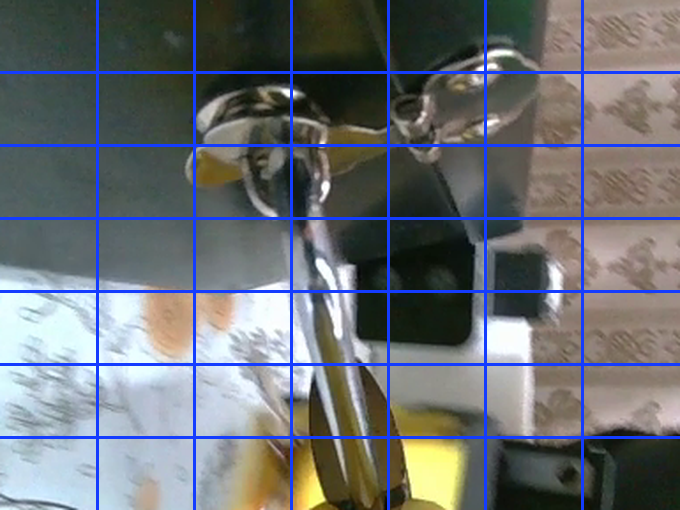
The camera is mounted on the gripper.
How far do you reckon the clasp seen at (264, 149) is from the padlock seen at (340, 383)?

About 3.0 centimetres

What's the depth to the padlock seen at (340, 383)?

About 8.5 centimetres

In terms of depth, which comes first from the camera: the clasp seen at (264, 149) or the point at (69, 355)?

The clasp seen at (264, 149)

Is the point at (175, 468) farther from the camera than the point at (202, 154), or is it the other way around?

The point at (175, 468)

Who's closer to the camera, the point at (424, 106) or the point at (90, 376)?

The point at (424, 106)

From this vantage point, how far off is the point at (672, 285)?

About 57.9 centimetres

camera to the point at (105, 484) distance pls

About 20.0 centimetres

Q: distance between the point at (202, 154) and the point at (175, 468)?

About 18.3 centimetres

